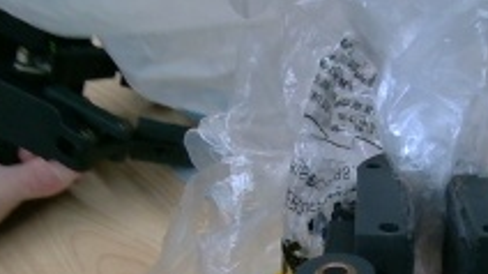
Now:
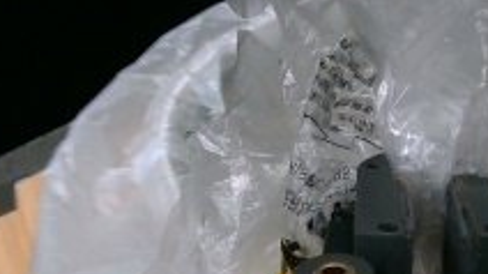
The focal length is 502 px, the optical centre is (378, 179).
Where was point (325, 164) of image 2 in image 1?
moved
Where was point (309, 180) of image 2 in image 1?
moved
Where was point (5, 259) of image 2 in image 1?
out of view
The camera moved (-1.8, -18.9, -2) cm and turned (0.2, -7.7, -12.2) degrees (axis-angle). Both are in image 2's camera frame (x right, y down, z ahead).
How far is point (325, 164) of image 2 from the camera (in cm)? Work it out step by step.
Match in image 1: it moved, so can't triangulate
Estimated depth ≈ 10.8 cm
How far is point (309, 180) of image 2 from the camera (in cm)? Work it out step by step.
Match in image 1: it moved, so can't triangulate
Estimated depth ≈ 10.6 cm
